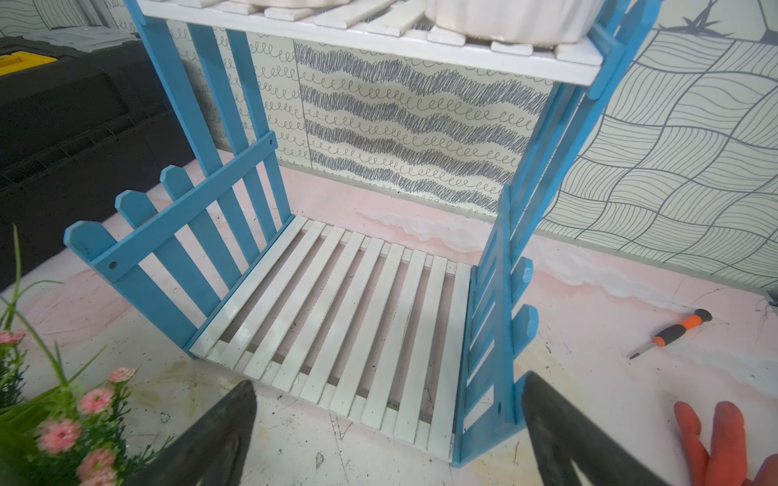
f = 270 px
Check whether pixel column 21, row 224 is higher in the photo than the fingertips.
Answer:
yes
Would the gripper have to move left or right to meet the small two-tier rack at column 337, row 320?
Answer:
left
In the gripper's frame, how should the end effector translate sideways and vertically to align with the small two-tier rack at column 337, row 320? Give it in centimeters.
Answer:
left: 5.6 cm and down: 12.8 cm
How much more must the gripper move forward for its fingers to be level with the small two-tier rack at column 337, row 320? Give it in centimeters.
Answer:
17.6 cm
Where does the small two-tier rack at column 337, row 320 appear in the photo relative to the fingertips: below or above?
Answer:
above
